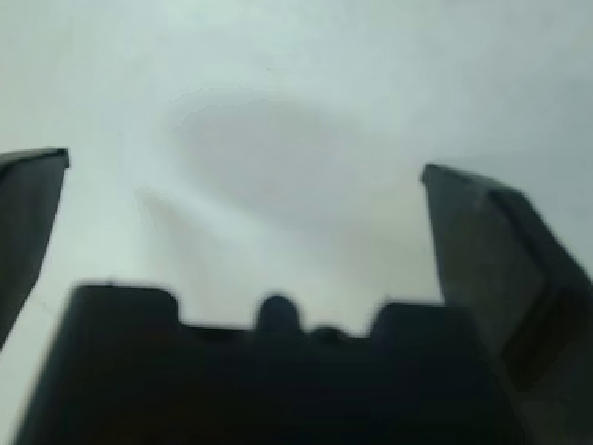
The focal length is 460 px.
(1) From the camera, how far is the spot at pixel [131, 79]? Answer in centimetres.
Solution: 14.3cm
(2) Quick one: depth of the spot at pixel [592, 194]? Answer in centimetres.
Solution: 12.1cm
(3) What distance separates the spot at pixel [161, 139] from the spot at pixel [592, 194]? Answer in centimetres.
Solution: 11.9cm
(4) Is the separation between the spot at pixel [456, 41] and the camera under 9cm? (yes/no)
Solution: No
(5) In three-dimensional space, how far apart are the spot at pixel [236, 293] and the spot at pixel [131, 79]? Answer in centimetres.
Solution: 7.6cm
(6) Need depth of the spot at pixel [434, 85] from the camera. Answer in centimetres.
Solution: 12.5cm
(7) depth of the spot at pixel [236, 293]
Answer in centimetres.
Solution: 14.5cm
